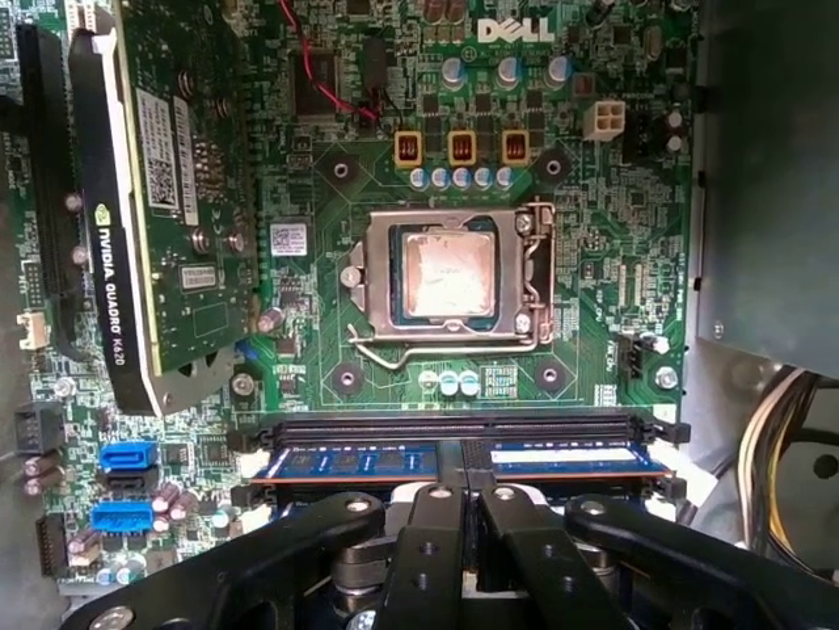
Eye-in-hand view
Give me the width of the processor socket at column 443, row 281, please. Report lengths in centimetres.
5.1 cm
